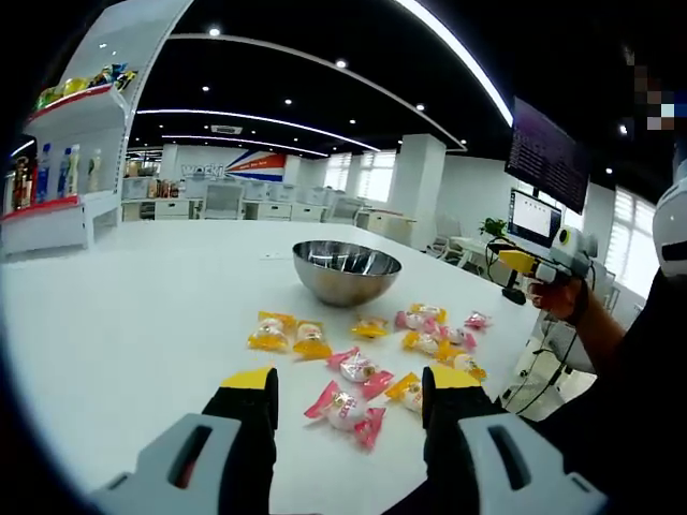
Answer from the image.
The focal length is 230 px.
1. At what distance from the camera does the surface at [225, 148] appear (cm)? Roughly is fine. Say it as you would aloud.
Five hundred eighty-one centimetres.
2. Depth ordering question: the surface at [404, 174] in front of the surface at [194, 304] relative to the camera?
No.
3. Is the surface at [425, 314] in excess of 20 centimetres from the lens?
Yes.
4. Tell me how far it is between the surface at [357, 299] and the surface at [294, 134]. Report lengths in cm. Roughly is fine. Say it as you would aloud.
Six hundred fifty-eight centimetres.
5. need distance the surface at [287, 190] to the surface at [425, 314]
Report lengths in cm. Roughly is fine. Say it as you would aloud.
Two hundred forty-two centimetres.
